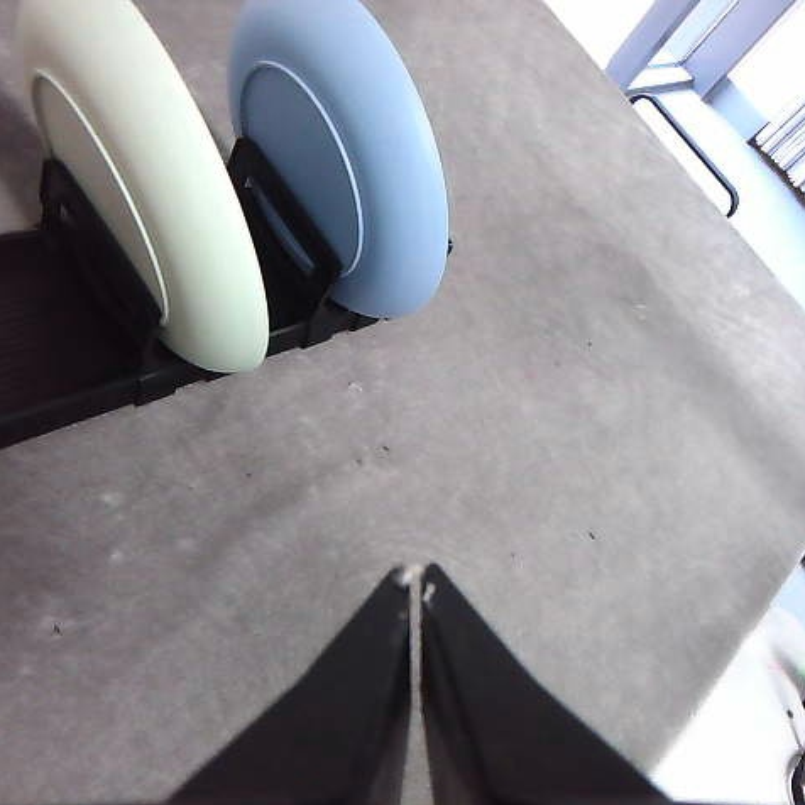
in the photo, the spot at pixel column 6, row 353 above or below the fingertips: above
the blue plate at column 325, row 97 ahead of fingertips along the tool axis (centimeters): 29.6
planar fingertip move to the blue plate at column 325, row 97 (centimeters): left by 4.5; up by 8.1
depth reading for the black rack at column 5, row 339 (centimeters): 40.7
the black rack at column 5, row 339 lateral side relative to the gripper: left
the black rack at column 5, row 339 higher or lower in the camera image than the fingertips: higher
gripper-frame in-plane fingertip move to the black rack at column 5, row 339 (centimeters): left by 21.7; down by 3.8
